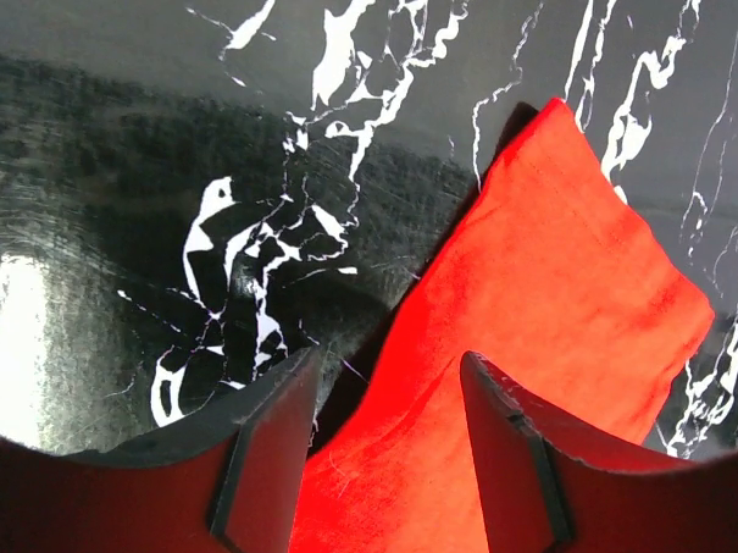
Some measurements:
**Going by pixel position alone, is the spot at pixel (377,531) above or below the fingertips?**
Below.

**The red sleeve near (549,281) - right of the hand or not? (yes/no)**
Yes.

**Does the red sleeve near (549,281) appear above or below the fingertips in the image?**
Above.

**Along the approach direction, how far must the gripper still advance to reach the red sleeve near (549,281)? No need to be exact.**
0.05 m.

